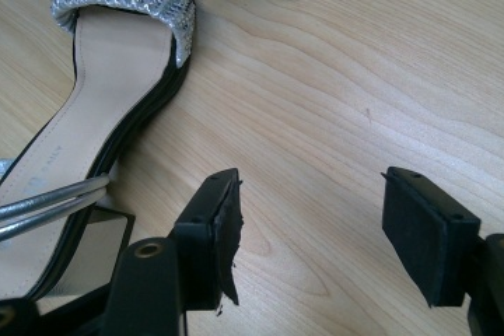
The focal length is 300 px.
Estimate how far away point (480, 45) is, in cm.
18.4
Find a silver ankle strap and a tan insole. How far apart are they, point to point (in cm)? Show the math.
Silver ankle strap: at (84, 192), depth ≈ 13.8 cm
Tan insole: at (122, 38), depth ≈ 20.2 cm
Difference in the image plane ≈ 10.0 cm
Depth difference = 20.2 - 13.8 = 6.4 cm
Straight-line distance = √(difference in the image plane² + depth difference²) = √(10.0² + 6.4²) = 11.9 cm
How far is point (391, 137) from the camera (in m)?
0.180
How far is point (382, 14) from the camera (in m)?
0.197
